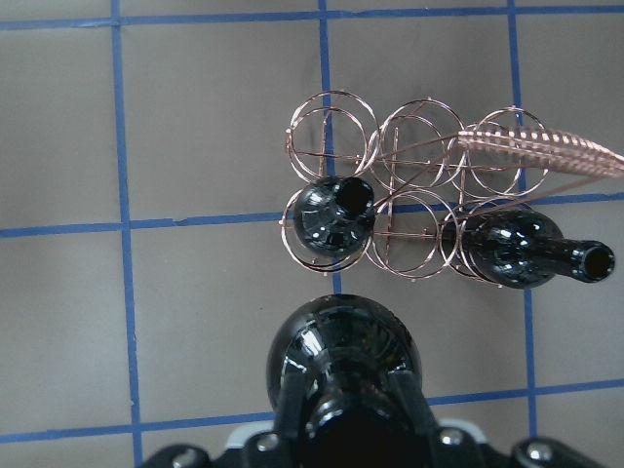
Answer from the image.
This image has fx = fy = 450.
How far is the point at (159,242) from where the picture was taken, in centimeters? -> 52.6 cm.
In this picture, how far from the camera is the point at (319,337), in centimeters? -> Around 19.0 cm.
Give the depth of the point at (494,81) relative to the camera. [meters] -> About 0.556 m from the camera.
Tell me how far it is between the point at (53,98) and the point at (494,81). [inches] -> I get 20.7 in.
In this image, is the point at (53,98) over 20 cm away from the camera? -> yes
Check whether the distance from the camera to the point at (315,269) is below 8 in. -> no
